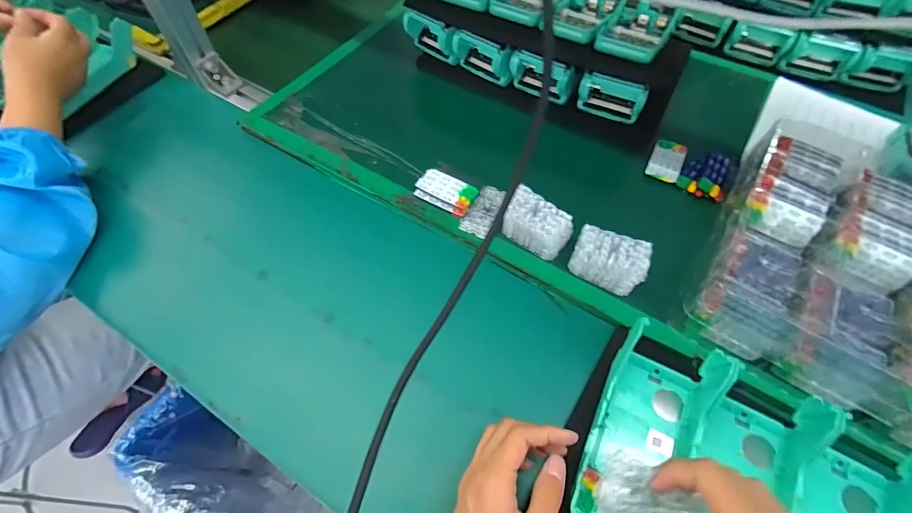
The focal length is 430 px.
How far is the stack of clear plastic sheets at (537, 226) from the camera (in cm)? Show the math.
Edge pixels: (508, 205), (566, 243)
Real size ≈ 7.3 cm
Size in pixels = √((566 − 508)² + (243 − 205)²) = 69 px
Distance from the camera = focal length × real size ÷ size in pixels = 430 × 7.3 ÷ 69 = 45.5 cm
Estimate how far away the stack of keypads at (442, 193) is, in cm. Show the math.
Edge pixels: (418, 178), (470, 205)
Real size ≈ 6.8 cm
Size in pixels = √((470 − 418)² + (205 − 178)²) = 59 px
Distance from the camera = focal length × real size ÷ size in pixels = 430 × 6.8 ÷ 59 = 49.6 cm
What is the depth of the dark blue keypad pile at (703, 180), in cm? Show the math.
Edge pixels: (712, 152), (697, 198)
Real size ≈ 5.8 cm
Size in pixels = √((712 − 697)² + (198 − 152)²) = 48 px
Distance from the camera = focal length × real size ÷ size in pixels = 430 × 5.8 ÷ 48 = 52.0 cm
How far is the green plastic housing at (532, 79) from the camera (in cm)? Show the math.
Edge pixels: (509, 65), (572, 87)
Real size ≈ 8.8 cm
Size in pixels = √((572 − 509)² + (87 − 65)²) = 67 px
Distance from the camera = focal length × real size ÷ size in pixels = 430 × 8.8 ÷ 67 = 56.5 cm
